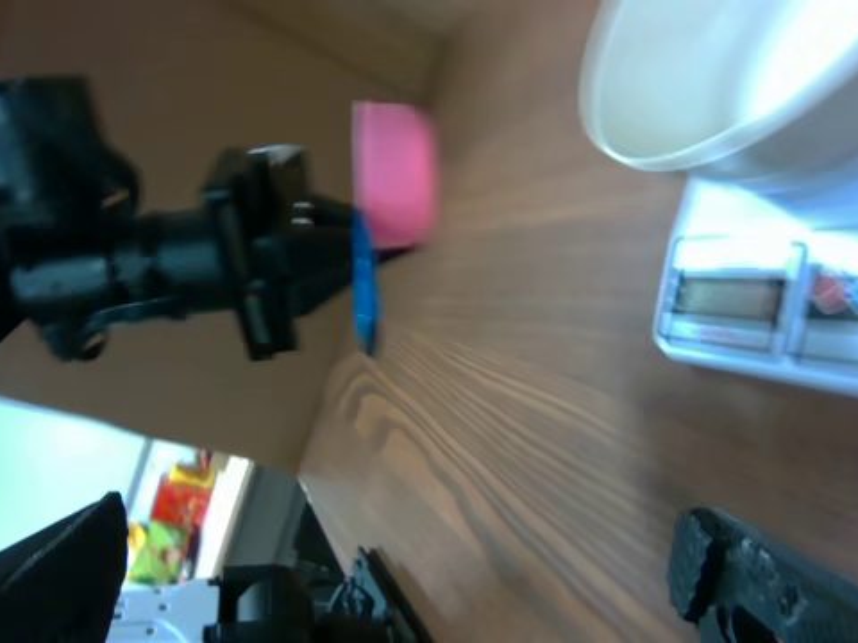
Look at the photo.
**Can I get the width of the pink scoop, in cm? Roughly is fine. Return JSON.**
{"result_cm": 4}

**So how long's the pink scoop, in cm? Roughly is fine. Return JSON.**
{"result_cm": 7}

**depth of the pink scoop
Report lengths in cm. Roughly is fine. Return JSON.**
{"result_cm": 27}

